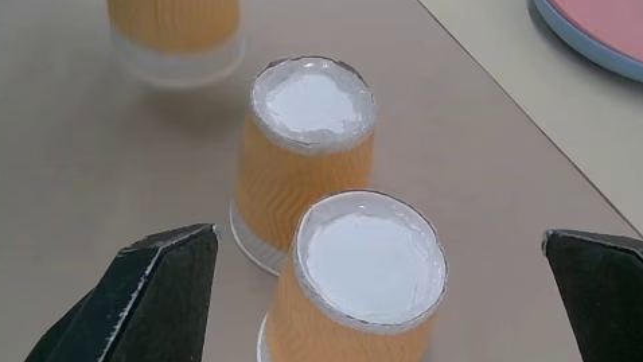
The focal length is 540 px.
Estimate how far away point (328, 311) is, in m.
0.17
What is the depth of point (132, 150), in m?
0.28
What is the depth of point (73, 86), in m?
0.30
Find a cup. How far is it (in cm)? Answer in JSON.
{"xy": [345, 333], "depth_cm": 16.8}
